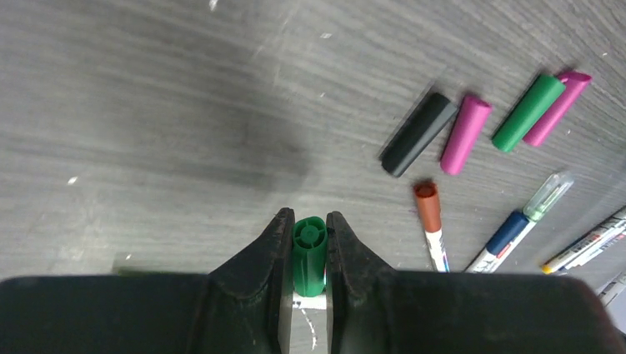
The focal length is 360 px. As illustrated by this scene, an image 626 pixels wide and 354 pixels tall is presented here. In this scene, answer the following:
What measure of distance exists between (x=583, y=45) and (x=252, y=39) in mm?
162

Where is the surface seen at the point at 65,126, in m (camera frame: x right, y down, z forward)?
(-0.072, -0.015, 0.104)

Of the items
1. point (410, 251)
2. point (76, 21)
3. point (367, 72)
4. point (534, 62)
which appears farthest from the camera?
point (410, 251)

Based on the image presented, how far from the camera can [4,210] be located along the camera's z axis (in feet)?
0.37

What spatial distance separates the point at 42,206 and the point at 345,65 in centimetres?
11.3

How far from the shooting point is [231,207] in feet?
0.50

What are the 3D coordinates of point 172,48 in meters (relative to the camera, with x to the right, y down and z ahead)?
(-0.040, -0.036, 0.101)

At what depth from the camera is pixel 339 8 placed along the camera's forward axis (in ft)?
0.37

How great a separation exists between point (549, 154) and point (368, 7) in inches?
7.18

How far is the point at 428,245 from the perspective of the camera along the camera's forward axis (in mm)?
239

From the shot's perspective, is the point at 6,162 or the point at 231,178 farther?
the point at 231,178

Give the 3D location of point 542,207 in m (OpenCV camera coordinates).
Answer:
(0.168, 0.023, 0.262)

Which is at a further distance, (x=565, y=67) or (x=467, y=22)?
(x=565, y=67)

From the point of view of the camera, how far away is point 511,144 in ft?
0.61

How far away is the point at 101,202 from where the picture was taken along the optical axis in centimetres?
12.6

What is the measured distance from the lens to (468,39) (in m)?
0.14

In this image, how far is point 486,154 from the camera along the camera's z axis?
0.660ft

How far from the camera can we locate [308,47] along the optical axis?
0.383 ft

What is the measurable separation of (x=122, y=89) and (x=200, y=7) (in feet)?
0.11

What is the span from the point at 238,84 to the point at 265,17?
0.074ft

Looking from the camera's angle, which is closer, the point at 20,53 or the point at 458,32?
the point at 20,53

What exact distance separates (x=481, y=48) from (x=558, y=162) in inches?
5.70

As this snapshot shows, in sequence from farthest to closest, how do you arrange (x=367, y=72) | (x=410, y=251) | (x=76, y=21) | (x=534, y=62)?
1. (x=410, y=251)
2. (x=534, y=62)
3. (x=367, y=72)
4. (x=76, y=21)
